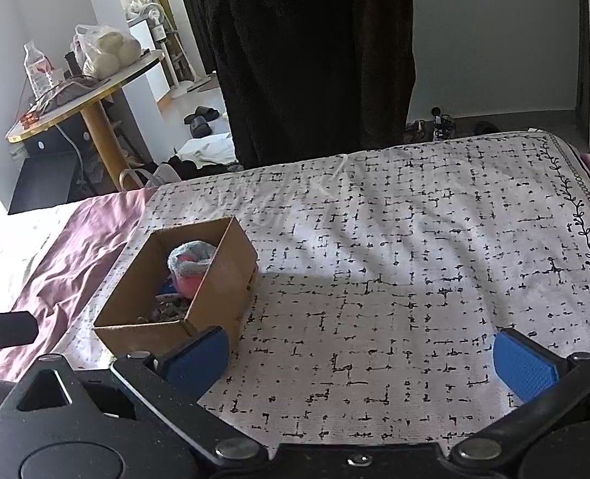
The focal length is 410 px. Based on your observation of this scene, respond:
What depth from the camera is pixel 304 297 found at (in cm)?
54.7

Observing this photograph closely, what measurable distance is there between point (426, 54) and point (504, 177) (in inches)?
44.86

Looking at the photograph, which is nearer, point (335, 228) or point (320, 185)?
point (335, 228)

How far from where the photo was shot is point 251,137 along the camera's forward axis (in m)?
1.127

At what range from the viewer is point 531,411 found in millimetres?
61

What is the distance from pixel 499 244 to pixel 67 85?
1.144 metres

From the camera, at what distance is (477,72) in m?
1.512

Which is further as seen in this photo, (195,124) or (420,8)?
(195,124)

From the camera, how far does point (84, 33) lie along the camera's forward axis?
1.122 metres

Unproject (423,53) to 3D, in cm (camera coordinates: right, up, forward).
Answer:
(50.9, 77.3, 151.7)

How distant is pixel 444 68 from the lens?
1.538 meters

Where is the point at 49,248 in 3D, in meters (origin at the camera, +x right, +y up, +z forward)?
(-0.620, -0.025, 0.903)

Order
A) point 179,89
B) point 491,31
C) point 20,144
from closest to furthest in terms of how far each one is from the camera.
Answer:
point 491,31 → point 20,144 → point 179,89

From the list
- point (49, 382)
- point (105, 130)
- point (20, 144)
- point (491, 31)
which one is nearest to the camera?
point (49, 382)

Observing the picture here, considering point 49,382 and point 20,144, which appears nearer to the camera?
point 49,382

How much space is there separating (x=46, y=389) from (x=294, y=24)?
98.8 cm

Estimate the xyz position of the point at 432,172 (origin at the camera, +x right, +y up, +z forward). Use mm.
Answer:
(239, 118, 688)

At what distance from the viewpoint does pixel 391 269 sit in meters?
0.554

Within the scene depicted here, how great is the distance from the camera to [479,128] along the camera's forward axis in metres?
1.546

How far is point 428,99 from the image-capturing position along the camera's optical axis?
5.385ft

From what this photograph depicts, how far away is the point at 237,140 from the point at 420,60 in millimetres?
901

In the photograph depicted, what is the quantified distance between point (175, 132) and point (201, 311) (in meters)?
2.316

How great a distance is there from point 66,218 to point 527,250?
106.2cm
